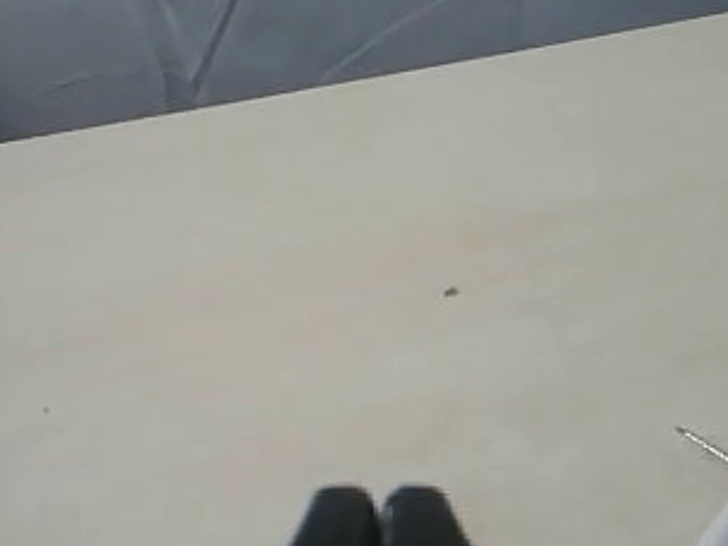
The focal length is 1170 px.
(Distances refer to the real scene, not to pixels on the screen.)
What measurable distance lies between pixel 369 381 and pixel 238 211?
143 mm

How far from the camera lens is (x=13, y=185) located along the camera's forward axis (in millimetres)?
622

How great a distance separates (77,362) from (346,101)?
0.788ft

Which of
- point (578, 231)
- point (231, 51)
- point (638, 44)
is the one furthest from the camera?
point (231, 51)

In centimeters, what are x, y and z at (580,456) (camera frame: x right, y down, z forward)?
(8.4, 7.1, 45.6)

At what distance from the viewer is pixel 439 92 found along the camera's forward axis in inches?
26.69

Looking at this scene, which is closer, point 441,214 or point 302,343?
point 302,343

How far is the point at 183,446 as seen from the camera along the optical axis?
470 mm

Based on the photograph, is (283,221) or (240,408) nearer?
(240,408)

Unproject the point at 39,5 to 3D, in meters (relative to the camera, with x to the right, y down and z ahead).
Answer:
(-0.218, -0.179, 0.792)

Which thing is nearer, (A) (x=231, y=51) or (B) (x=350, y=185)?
(B) (x=350, y=185)

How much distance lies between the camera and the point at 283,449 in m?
0.466

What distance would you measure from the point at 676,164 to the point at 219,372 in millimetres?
266

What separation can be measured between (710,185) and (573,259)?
0.094m

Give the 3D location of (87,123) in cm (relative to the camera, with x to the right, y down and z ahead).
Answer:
(-20.1, -10.9, 85.7)

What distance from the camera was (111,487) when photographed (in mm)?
456

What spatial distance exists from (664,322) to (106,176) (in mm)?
299

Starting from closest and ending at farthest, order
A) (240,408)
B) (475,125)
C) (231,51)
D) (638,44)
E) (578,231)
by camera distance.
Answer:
(240,408), (578,231), (475,125), (638,44), (231,51)

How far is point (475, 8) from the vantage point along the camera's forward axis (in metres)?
0.853

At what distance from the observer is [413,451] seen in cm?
46.1

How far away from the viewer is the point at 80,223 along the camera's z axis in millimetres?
593

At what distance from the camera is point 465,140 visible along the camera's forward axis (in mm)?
636

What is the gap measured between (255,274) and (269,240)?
0.026 meters
